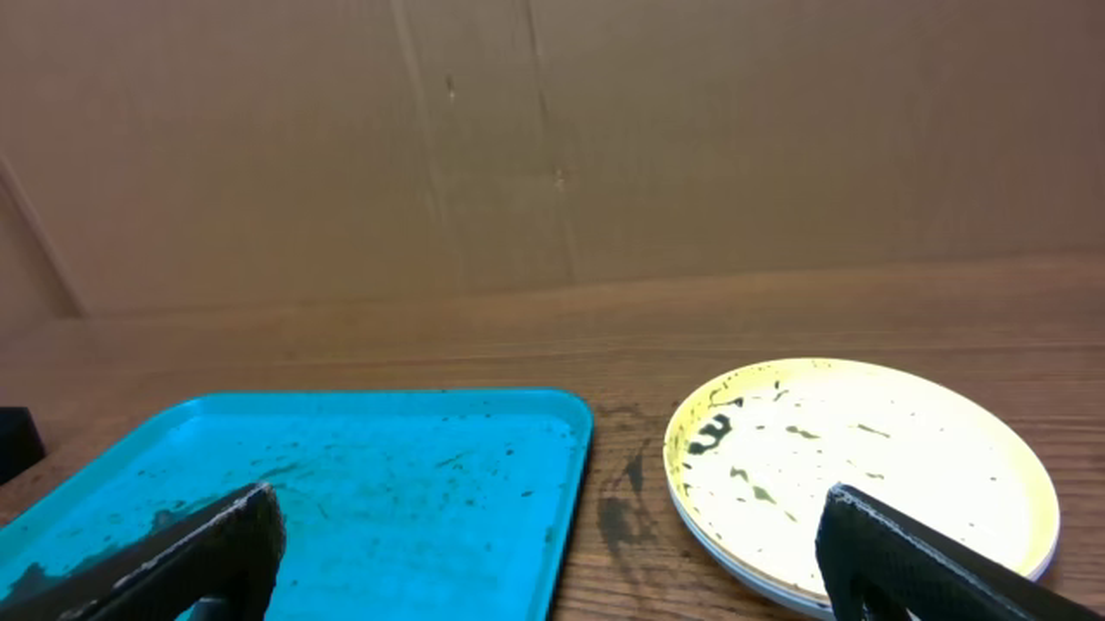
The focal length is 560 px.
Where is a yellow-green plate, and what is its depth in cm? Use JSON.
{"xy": [796, 425], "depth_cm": 35.5}
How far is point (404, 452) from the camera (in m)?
0.417
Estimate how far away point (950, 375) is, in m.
0.390
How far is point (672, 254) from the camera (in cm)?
61.3
